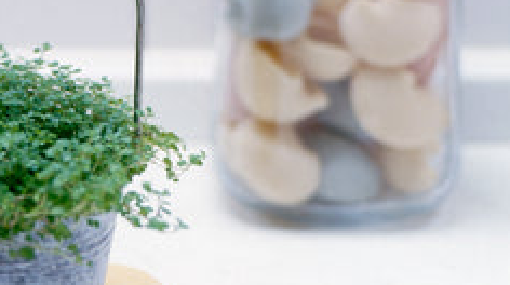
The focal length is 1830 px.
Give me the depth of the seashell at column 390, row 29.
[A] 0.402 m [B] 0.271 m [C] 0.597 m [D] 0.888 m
[D]
